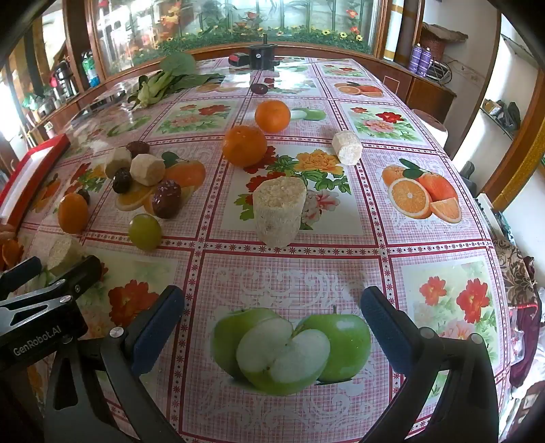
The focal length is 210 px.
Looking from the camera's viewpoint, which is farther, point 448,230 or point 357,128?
point 357,128

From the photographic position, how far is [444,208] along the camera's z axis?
0.139 m

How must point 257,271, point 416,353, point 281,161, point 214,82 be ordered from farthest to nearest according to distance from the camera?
point 214,82, point 281,161, point 257,271, point 416,353

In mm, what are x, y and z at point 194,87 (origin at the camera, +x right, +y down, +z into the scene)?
(-140, -255, 304)

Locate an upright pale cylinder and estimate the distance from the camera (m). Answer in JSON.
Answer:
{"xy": [278, 211], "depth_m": 0.103}

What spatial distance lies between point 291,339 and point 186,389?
64mm

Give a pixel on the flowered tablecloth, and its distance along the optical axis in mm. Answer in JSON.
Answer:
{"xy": [341, 273], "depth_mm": 118}

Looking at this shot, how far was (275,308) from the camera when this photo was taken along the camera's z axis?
0.355ft

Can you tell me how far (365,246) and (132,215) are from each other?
6.99 inches

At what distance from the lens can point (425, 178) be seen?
0.160 m

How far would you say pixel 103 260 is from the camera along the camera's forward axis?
12.0cm

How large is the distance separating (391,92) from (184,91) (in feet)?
1.257

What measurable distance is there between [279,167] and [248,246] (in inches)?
3.03

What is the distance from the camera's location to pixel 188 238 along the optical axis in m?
0.133

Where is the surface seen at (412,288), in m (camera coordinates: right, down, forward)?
(0.091, 0.039, 0.108)

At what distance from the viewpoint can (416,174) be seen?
0.164 metres

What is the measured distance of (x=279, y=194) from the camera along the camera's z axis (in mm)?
107

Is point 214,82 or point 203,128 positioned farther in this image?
point 214,82

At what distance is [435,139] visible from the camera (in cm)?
19.9
